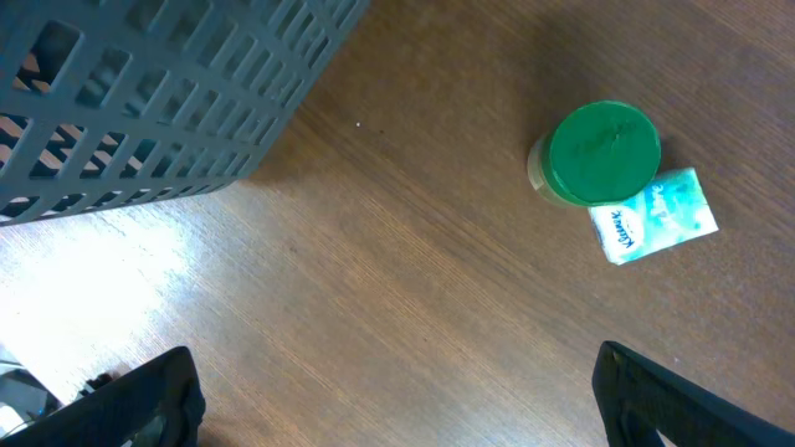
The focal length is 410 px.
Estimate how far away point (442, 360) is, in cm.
35.8
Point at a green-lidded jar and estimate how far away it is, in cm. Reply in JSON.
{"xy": [594, 160], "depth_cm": 25.2}
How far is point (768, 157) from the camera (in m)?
0.31
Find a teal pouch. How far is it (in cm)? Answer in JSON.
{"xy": [663, 217], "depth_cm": 29.7}
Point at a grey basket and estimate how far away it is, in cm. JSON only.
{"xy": [155, 87], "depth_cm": 18.2}
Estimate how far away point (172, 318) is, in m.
0.40
